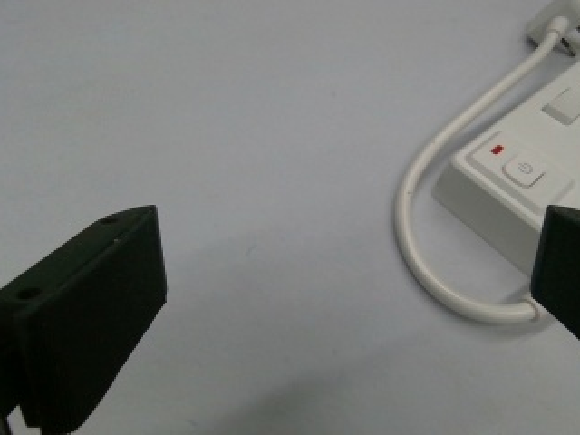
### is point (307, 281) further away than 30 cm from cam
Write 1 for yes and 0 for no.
0

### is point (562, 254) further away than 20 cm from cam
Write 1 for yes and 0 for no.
0

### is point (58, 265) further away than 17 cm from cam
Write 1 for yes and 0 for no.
0

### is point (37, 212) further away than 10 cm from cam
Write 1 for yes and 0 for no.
1

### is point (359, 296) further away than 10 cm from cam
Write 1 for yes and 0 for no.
1

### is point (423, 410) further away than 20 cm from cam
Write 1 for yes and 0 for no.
0

